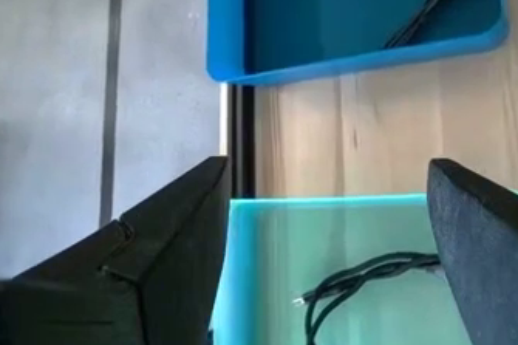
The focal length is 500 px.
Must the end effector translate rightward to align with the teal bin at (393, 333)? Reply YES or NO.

YES

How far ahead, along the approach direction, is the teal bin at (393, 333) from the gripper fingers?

209 mm

